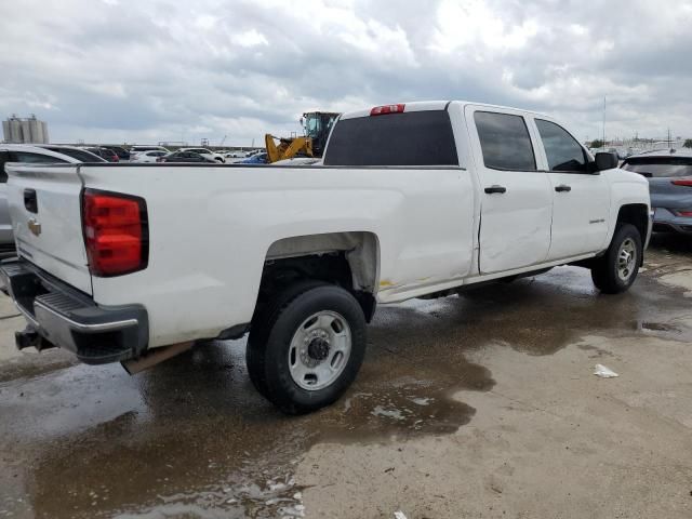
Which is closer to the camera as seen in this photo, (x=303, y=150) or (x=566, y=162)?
(x=566, y=162)

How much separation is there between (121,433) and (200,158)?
31.7m

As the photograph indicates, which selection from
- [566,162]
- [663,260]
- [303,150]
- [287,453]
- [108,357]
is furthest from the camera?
[303,150]

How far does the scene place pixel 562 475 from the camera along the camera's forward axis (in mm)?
2951

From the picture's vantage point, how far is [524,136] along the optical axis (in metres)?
5.13

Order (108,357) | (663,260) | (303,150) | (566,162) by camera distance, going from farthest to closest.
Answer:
1. (303,150)
2. (663,260)
3. (566,162)
4. (108,357)

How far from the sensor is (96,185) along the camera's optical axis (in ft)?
8.58

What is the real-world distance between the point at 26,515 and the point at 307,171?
2176mm

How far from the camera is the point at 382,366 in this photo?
449 centimetres

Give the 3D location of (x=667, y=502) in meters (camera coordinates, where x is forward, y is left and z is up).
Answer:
(2.72, -1.52, -1.15)

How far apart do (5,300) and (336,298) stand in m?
4.62

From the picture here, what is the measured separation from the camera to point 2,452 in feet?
10.4

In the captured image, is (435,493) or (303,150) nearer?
(435,493)

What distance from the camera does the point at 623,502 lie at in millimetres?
2727

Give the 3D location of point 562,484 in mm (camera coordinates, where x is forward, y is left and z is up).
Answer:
(2865, -1081, -1124)

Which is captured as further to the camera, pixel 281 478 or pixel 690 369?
pixel 690 369

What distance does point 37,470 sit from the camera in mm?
2982

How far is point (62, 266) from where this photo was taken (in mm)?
3037

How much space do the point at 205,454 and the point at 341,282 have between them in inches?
56.7

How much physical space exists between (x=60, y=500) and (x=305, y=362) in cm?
146

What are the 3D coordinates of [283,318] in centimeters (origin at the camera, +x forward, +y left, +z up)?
(328, 35, -34)

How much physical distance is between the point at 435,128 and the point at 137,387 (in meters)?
3.00

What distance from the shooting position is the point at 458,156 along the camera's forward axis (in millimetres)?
4449
